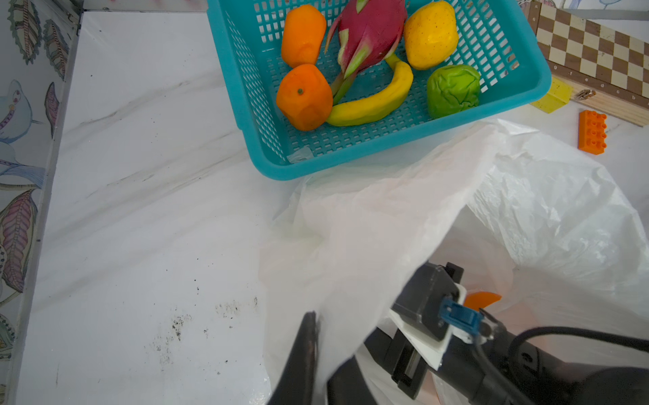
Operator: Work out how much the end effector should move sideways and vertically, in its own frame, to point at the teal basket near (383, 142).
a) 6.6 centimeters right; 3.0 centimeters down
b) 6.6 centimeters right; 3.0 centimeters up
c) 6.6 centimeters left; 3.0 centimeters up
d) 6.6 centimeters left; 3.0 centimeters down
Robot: b) 6.6 centimeters right; 3.0 centimeters up
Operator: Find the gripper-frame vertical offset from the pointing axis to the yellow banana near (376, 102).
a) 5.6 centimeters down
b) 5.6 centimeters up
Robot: b) 5.6 centimeters up
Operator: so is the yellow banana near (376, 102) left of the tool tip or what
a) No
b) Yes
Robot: a) No
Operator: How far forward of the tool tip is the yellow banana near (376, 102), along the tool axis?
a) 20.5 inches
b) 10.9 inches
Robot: b) 10.9 inches
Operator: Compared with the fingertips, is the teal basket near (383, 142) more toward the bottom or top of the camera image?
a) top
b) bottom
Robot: a) top
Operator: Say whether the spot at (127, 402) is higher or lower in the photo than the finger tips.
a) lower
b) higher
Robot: a) lower
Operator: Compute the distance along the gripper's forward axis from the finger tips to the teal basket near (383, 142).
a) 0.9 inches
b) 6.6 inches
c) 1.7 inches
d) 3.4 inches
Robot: b) 6.6 inches
